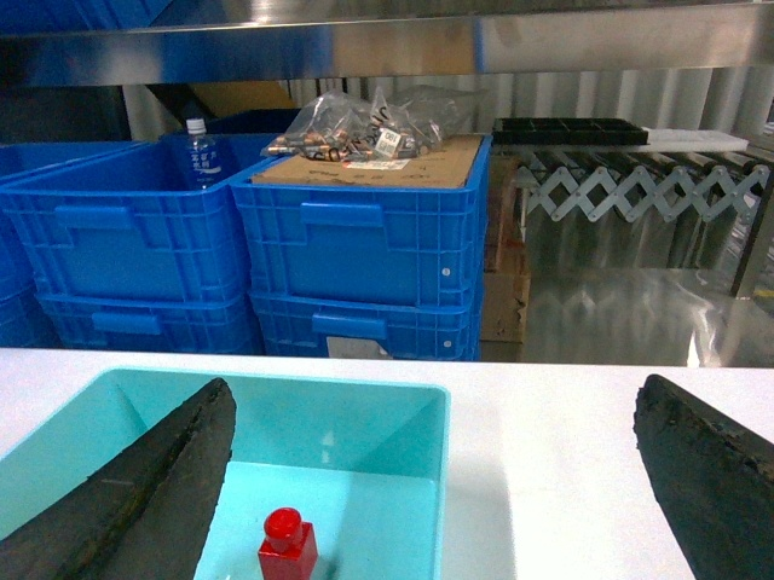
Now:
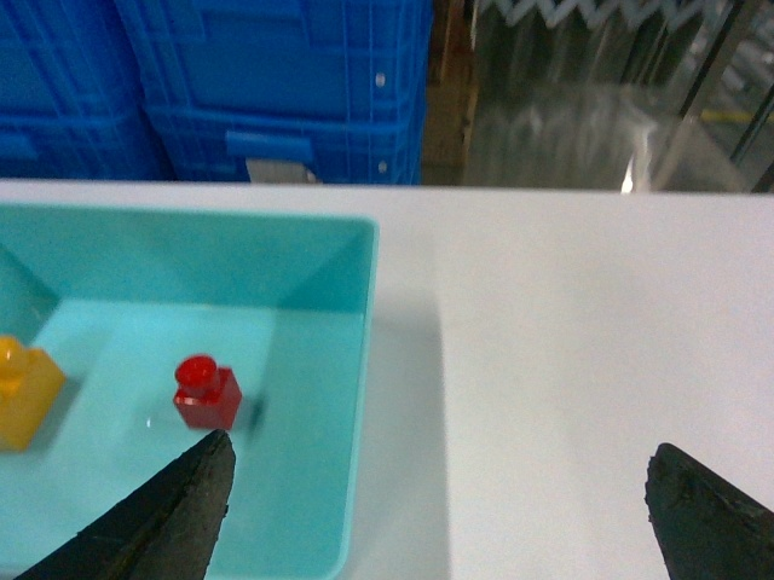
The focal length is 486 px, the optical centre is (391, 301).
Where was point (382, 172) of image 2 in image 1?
[447, 348]
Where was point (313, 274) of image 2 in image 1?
[389, 438]
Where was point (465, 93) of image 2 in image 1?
[519, 279]
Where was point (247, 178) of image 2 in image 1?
[326, 352]
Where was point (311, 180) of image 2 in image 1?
[383, 355]
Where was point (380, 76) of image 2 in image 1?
[446, 268]
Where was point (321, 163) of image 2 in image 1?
[392, 340]
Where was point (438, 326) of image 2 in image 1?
[506, 494]
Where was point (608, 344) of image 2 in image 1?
hidden
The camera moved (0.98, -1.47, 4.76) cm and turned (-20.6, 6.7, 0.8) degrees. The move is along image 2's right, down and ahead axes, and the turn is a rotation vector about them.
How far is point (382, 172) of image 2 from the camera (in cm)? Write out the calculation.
Same point in image 1: (447, 348)
Lens distortion: small
With the camera's turn undone = (447, 348) rotated by (20.6, -6.7, -0.8) degrees = (390, 170)
Disparity in x = 390 - 382 = 8 px, too small to triangulate
Depth by eye ≈ 58.9 cm
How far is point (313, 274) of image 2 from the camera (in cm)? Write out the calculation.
Same point in image 1: (389, 438)
Lens distortion: small
With the camera's turn undone = (389, 438) rotated by (20.6, -6.7, -0.8) degrees = (333, 260)
Disparity in x = 333 - 313 = 20 px
Pixels from centre = 333 - 391 = -58 px
Depth = (focal length · move right - pixels from centre · move ahead) / disparity = (486 · 0.98 - (-58) · 4.76) / 20 = (476.28 - (-276.08)) / 20 = 752.36 / 20 = 37.6 cm
